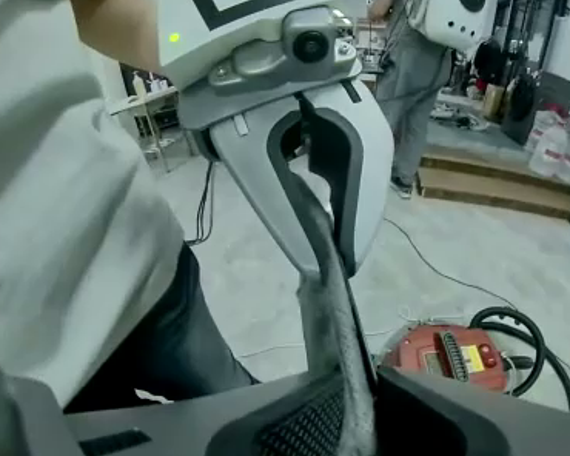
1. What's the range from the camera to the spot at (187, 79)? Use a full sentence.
Seen from the camera, the spot at (187, 79) lies at a depth of 12.5 centimeters.
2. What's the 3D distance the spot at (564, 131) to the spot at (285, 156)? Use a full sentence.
distance from the spot at (564, 131) to the spot at (285, 156) is roughly 263.4 centimeters
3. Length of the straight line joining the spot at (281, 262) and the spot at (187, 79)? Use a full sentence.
The direct distance between the spot at (281, 262) and the spot at (187, 79) works out to 118.8 centimeters.
